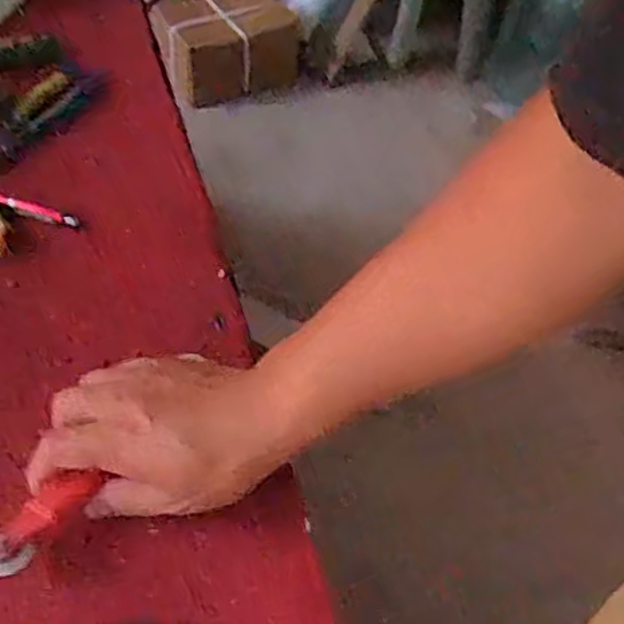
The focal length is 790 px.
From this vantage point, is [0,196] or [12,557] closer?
[12,557]

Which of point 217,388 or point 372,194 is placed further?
point 372,194

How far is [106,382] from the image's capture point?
20.00 inches

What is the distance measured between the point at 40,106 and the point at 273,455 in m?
0.492

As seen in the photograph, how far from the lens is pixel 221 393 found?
0.478 meters

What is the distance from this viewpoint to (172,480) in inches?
18.32

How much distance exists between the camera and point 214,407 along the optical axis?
46.9 centimetres

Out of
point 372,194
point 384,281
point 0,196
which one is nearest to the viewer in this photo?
point 384,281

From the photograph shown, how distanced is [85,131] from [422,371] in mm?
470

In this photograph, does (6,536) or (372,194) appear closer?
(6,536)

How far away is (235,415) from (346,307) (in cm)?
9.1

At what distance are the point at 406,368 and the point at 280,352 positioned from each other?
0.075m

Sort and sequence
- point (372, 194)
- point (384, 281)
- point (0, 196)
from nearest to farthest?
point (384, 281) < point (0, 196) < point (372, 194)

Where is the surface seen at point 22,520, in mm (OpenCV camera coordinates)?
(-179, 129, 478)

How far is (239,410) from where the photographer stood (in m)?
0.464

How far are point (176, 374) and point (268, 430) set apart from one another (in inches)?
3.16

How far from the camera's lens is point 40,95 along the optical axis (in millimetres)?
774

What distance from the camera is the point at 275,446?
46.5 centimetres

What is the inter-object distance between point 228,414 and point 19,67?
556 millimetres

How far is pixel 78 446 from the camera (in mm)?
485

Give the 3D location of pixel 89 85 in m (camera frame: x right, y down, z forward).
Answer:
(-0.226, -0.230, 0.805)

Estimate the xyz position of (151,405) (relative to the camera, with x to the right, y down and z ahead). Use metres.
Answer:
(-0.098, 0.057, 0.480)

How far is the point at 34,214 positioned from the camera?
0.694m
